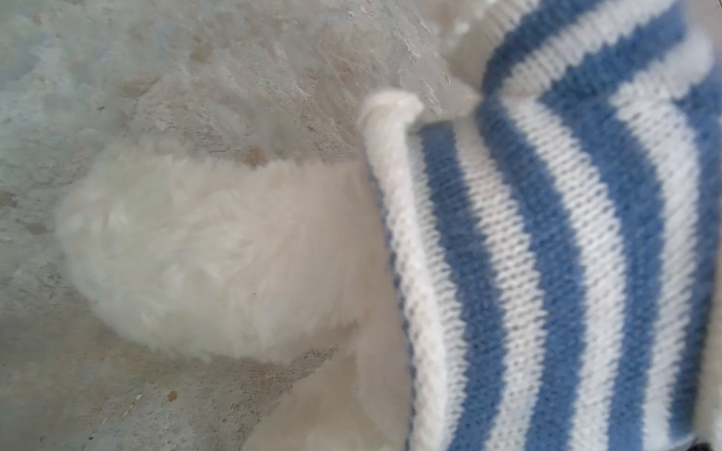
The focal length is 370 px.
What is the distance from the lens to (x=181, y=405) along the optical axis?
0.16 m

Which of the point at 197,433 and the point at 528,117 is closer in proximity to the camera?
the point at 528,117

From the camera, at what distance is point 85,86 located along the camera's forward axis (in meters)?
0.19

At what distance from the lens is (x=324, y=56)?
0.29 m

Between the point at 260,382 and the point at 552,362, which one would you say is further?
the point at 260,382

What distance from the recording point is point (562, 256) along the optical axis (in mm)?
63

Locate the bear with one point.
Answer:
(214, 257)

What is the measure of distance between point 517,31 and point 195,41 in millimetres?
211

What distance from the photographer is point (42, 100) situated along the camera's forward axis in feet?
0.60

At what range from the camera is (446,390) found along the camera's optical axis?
0.217ft

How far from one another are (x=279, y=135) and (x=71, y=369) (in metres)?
0.15

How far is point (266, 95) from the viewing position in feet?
0.81

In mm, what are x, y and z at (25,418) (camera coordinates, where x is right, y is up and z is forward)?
(-121, -66, 138)

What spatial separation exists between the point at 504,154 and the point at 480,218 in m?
0.01

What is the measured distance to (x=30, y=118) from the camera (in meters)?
0.18

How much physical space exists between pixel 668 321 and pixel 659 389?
14 mm

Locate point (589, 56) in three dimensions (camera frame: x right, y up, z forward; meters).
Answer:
(0.042, 0.029, 0.068)

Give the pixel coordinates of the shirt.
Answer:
(547, 274)
